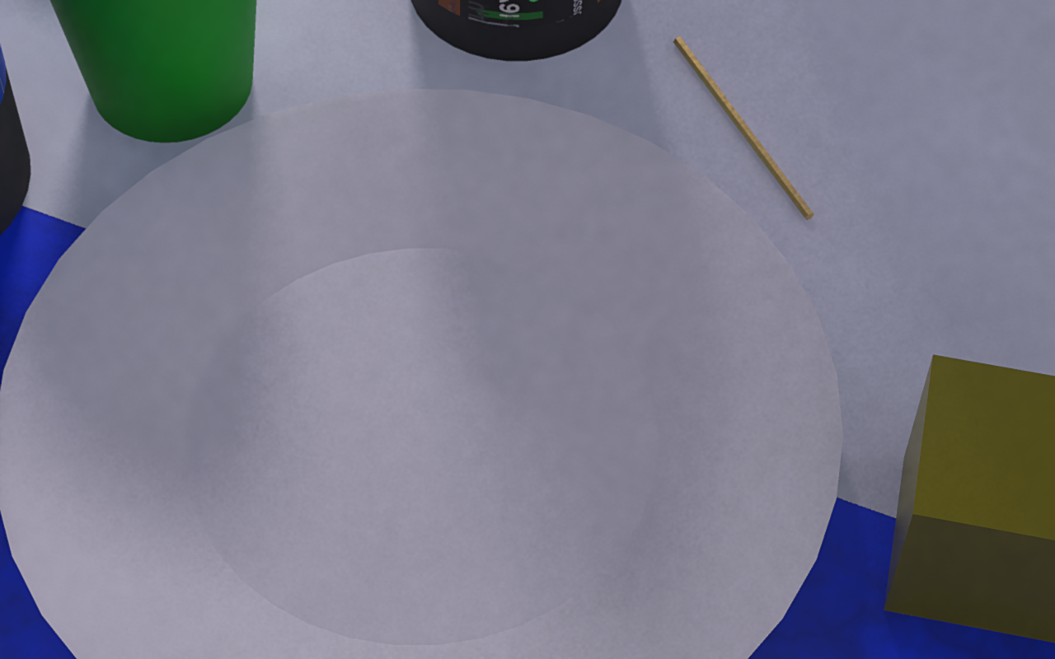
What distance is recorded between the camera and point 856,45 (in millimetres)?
667

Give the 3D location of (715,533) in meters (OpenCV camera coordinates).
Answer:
(0.048, 0.052, 0.551)

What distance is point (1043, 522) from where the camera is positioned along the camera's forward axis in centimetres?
51.2

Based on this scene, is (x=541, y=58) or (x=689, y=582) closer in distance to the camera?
(x=689, y=582)

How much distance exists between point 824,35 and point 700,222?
99mm

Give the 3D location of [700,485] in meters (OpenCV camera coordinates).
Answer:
(0.045, 0.041, 0.563)

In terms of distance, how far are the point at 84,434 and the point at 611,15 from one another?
216 millimetres

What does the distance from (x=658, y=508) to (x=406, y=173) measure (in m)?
0.128

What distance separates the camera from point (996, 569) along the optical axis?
1.722 ft

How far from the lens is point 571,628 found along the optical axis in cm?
54.0

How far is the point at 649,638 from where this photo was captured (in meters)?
0.532

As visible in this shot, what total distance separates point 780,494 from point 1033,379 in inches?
2.74

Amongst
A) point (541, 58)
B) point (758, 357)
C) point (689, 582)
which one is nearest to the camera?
point (689, 582)

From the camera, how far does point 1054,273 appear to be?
616 mm

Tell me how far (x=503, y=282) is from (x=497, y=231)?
0.016 m

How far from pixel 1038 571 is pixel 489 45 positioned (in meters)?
0.239

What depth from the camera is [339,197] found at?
61.6cm

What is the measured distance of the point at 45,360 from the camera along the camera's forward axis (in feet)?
1.881

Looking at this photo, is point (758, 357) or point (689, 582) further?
point (758, 357)

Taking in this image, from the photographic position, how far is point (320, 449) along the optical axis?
57.3 cm

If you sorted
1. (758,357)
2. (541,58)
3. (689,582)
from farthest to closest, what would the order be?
(541,58)
(758,357)
(689,582)

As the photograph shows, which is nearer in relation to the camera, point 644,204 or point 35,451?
point 35,451

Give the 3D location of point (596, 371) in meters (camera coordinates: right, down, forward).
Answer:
(0.019, 0.011, 0.589)
